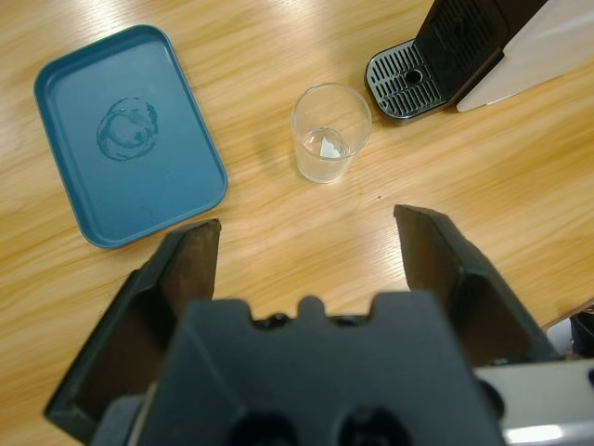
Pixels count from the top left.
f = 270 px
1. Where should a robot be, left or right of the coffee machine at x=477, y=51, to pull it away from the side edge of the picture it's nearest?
Left
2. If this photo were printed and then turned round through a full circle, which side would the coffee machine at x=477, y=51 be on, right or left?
Right
